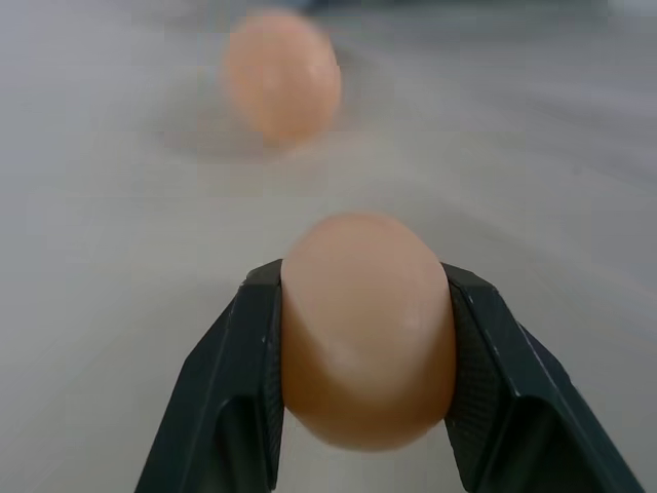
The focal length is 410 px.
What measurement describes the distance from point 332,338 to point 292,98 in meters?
0.10

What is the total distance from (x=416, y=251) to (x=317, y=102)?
0.09m

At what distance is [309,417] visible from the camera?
0.07 m

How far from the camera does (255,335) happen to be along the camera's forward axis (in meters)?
0.06

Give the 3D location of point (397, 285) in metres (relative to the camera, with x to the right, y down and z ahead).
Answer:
(0.013, 0.007, 0.072)

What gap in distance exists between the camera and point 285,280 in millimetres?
78

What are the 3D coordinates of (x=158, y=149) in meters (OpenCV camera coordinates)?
(-0.064, -0.037, 0.152)

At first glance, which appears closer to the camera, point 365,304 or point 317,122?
point 365,304

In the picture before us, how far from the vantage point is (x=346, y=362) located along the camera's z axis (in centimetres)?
6.8

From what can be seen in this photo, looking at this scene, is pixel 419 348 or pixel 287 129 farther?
pixel 287 129

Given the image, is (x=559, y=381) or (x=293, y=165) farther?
(x=293, y=165)

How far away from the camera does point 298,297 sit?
7.4cm

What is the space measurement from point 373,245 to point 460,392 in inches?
1.19

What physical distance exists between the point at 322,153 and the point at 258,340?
10.3cm

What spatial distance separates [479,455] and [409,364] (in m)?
0.02

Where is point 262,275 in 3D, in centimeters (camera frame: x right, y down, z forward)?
(-1.3, 0.5, 7.9)

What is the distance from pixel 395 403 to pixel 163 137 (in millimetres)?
135

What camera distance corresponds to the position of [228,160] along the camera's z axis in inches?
5.92

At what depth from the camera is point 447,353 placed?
71 mm

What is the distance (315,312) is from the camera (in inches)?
2.82

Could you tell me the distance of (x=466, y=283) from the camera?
7.7 centimetres
